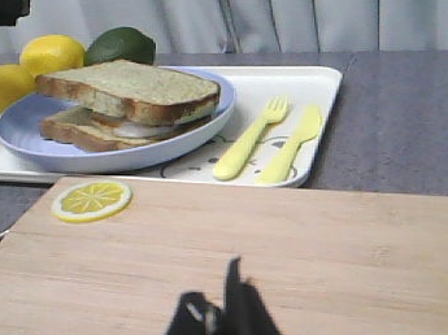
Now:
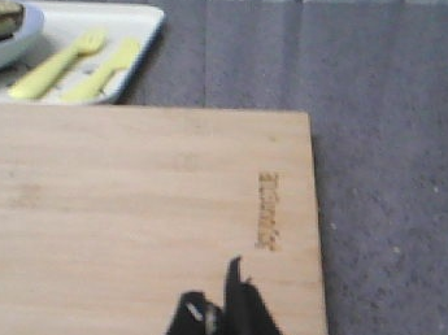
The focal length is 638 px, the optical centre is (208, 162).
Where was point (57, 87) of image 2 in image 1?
[252, 163]
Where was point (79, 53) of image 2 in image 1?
[267, 123]
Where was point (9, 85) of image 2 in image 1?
[211, 160]
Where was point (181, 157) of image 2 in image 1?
[379, 252]
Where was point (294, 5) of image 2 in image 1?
out of view
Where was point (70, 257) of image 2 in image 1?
out of view
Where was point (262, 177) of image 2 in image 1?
out of view
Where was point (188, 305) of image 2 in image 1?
on the gripper
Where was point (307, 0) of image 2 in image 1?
out of view
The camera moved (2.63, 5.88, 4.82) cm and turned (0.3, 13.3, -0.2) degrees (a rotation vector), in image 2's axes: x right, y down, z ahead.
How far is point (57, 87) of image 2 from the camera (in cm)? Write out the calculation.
Match in image 1: (252, 163)
Lens distortion: small
Corrected for the turn = (252, 163) rotated by (-0.3, -13.3, 0.2) degrees = (103, 166)
Disparity in y = 166 - 87 = 79 px
Pixels from centre = 166 - 162 = 4 px
Depth = (focal length · move down - pixels from centre · move ahead) / disparity = (638 · 5.88 - 4 · 4.82) / 79 = (3751.44 - 19.28) / 79 = 3732.16 / 79 = 47.2 cm
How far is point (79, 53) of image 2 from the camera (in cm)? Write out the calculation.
Match in image 1: (267, 123)
Lens distortion: small
Corrected for the turn = (267, 123) rotated by (-0.3, -13.3, 0.2) degrees = (118, 126)
Disparity in y = 126 - 53 = 73 px
Pixels from centre = 126 - 162 = -36 px
Depth = (focal length · move down - pixels from centre · move ahead) / disparity = (638 · 5.88 - (-36) · 4.82) / 73 = (3751.44 - (-173.52)) / 73 = 3924.96 / 73 = 53.8 cm
